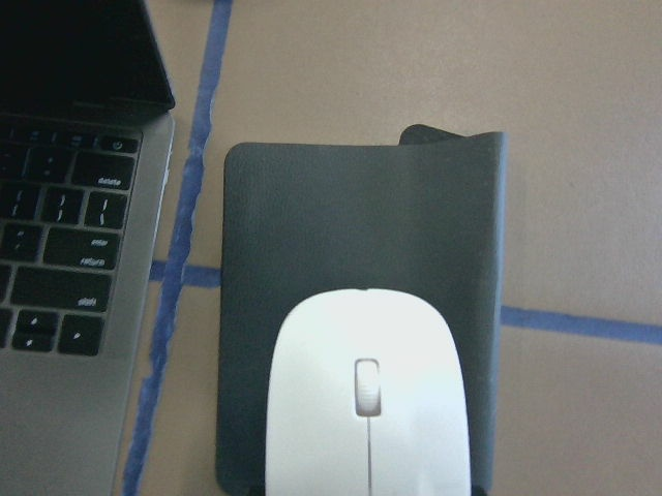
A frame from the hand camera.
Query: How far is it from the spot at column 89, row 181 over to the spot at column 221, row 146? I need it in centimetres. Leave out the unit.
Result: 6.4
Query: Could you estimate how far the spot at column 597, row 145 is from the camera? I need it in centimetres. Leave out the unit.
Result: 26.9
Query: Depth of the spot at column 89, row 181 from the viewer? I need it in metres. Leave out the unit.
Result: 0.225
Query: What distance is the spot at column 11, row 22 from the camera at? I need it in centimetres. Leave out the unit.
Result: 18.1
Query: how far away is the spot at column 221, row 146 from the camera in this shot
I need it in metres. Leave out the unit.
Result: 0.244
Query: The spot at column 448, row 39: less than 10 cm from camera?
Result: No
